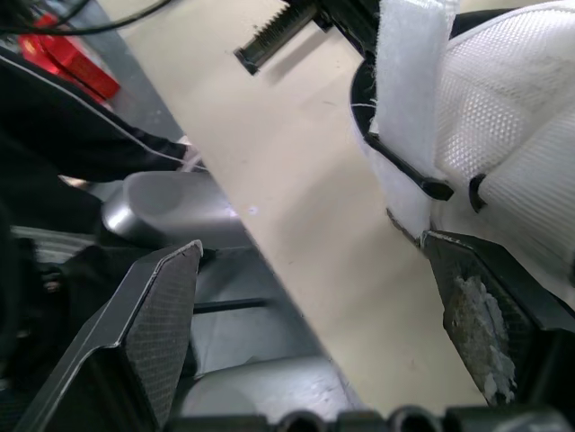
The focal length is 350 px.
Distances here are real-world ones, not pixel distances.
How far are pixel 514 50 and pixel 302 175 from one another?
0.098 metres

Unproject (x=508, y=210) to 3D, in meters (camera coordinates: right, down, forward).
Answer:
(0.049, -0.002, 0.077)

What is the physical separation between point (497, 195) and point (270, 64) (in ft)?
0.498

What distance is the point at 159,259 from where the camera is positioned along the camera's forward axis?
0.081 metres

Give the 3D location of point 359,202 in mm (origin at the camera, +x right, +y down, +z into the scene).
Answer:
(31, -8, 153)

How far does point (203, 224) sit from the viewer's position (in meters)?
0.364

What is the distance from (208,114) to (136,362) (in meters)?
0.168

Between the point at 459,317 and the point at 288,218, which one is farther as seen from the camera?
the point at 288,218

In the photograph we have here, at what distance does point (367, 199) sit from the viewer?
152 millimetres

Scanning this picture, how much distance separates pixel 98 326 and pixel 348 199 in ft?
0.373

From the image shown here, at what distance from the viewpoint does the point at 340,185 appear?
0.520ft

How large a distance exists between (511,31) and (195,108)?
0.546ft

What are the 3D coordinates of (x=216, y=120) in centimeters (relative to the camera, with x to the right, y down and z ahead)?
(-4.2, -5.8, 20.1)

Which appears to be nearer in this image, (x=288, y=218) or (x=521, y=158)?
(x=521, y=158)

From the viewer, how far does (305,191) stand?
0.544ft

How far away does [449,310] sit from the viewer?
0.087 metres

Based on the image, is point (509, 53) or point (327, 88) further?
point (327, 88)

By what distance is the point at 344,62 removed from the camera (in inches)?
6.97

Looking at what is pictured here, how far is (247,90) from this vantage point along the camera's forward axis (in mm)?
197

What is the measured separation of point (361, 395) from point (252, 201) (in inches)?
3.93

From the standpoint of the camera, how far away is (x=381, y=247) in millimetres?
143

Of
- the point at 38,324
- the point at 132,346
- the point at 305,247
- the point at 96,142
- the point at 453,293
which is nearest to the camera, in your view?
the point at 132,346

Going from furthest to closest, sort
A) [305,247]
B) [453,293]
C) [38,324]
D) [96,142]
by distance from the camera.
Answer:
[96,142] → [38,324] → [305,247] → [453,293]
